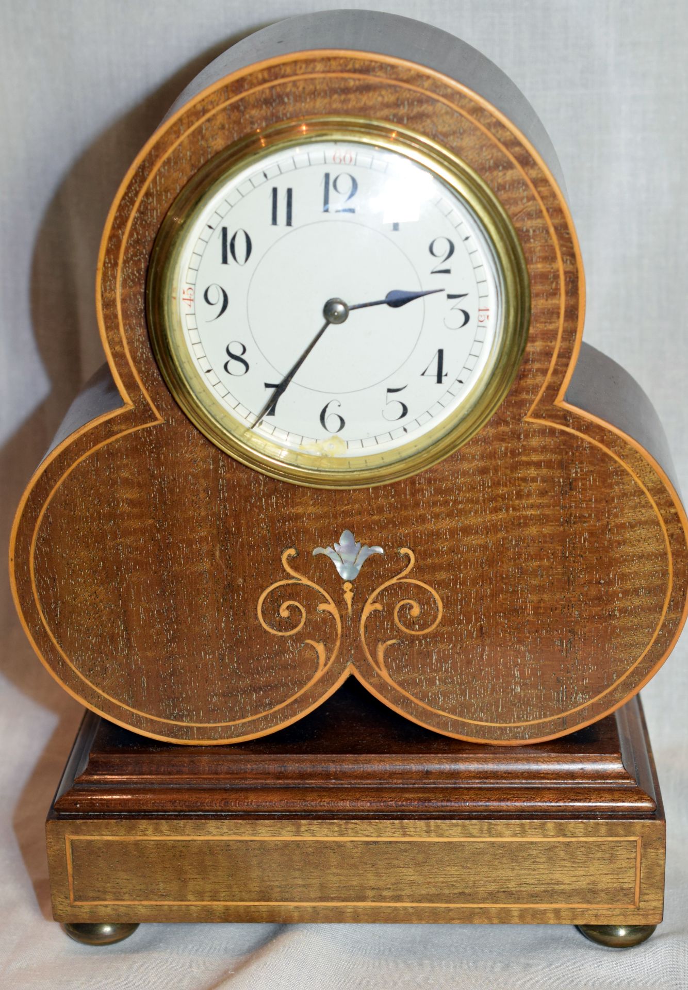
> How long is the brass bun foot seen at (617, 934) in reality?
About 20 mm.
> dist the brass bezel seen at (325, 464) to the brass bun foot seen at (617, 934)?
Roughly 160 mm.
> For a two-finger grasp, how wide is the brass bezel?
Something like 97 mm.
